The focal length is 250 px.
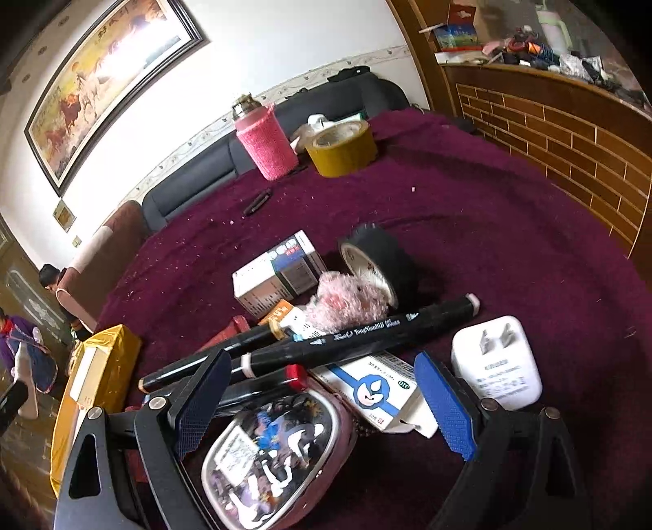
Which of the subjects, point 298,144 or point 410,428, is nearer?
point 410,428

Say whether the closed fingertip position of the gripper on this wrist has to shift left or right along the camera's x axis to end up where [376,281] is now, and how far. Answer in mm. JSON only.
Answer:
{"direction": "right", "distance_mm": 34}

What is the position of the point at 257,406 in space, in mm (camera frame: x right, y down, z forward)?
(-36, 70, 125)

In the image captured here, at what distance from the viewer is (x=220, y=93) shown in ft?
3.834

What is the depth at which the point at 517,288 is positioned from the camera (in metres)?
0.134

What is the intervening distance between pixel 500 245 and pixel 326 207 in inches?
8.08

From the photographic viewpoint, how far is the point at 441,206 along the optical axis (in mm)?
219

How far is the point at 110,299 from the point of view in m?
0.498

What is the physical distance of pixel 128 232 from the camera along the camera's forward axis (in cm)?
136.1

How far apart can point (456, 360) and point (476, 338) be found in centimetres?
1.5

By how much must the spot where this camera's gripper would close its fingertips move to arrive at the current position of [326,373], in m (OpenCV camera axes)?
(0.001, 0.018, 0.012)

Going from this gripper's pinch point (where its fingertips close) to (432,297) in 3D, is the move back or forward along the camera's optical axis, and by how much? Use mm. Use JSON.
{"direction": "forward", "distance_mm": 35}

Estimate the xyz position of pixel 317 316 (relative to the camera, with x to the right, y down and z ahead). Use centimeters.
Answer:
(-0.3, 2.1, 14.3)

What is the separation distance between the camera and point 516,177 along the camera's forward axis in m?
0.190

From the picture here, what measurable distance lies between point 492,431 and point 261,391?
0.107m

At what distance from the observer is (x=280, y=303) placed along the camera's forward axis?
0.202 metres

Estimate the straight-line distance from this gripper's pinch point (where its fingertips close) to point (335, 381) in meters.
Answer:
0.023

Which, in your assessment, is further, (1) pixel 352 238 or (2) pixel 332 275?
(2) pixel 332 275

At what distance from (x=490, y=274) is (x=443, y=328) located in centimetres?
6.2

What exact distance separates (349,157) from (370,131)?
0.199 ft

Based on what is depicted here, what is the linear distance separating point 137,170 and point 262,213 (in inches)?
71.08

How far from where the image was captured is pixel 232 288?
271 mm

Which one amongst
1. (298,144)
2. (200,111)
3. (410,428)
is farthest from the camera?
(200,111)

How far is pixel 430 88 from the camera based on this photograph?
1038 millimetres

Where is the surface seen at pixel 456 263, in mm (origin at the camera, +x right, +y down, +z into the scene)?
(102, -13, 172)

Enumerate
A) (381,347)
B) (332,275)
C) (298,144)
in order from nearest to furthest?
1. (381,347)
2. (332,275)
3. (298,144)

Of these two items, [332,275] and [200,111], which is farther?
[200,111]
